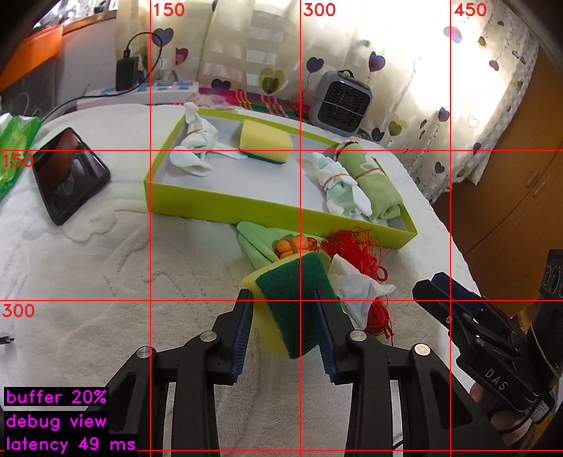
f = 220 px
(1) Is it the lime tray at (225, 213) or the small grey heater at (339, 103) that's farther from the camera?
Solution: small grey heater
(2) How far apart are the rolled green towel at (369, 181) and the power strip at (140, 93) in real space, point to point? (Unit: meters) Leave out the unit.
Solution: 0.401
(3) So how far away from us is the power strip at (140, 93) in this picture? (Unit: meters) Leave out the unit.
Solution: 0.259
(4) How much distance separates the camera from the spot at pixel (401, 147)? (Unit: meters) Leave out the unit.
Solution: 0.645
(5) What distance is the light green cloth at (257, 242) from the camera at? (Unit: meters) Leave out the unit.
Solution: 0.162
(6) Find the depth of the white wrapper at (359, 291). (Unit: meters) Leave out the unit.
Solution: 0.144
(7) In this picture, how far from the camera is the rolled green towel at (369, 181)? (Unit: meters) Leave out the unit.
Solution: 0.236
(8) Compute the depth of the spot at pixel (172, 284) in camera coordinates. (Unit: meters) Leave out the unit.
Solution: 0.135
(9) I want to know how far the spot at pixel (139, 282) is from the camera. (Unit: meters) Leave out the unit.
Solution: 0.125
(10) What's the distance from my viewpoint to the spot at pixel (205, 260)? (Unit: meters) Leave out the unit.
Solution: 0.154
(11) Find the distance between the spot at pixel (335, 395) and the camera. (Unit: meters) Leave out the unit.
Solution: 0.123
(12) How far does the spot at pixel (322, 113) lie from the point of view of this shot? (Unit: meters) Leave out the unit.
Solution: 0.376
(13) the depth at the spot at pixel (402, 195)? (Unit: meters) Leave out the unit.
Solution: 0.342
